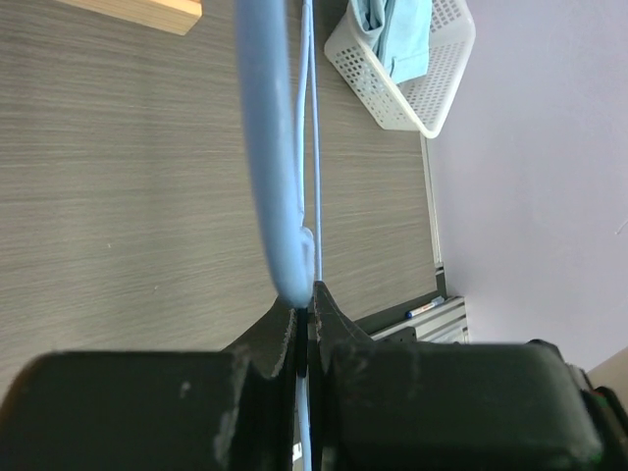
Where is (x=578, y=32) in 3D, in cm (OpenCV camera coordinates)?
(47.3, -36.7, 68.3)

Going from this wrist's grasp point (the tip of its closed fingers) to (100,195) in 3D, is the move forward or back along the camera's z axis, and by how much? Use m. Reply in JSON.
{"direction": "forward", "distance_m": 0.265}

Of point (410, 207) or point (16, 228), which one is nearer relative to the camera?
point (16, 228)

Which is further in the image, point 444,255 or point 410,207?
point 444,255

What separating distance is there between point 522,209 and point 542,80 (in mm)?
250

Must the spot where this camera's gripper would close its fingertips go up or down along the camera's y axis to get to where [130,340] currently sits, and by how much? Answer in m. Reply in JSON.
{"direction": "down", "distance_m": 0.096}

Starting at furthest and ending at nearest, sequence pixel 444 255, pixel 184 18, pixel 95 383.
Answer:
pixel 444 255, pixel 184 18, pixel 95 383

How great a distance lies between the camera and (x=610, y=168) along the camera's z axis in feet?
2.197

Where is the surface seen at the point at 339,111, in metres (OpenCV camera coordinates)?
(0.042, -0.219, 0.669)

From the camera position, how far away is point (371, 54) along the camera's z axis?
582mm

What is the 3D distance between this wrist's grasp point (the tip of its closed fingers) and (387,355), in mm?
116

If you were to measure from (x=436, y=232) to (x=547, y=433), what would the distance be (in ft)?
2.846

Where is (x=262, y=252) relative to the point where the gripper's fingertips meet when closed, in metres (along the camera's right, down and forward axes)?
(-0.071, 0.003, 0.397)

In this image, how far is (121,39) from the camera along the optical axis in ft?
1.438

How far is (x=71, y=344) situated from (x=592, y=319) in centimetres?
83.9

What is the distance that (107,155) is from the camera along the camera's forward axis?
42.1 centimetres

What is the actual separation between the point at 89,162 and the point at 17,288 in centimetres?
14.4

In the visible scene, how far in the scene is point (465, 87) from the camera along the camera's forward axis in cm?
84.7

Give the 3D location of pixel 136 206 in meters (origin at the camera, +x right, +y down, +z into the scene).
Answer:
(-0.204, -0.036, 0.439)

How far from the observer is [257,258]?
541mm

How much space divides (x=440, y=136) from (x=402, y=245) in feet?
1.025

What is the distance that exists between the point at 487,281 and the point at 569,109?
0.379m

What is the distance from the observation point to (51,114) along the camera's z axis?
389 mm

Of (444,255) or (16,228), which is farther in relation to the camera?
(444,255)

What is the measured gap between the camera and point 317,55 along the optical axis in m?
0.643

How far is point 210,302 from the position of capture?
49.1 cm

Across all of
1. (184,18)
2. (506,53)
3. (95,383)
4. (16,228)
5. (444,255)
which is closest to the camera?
(95,383)
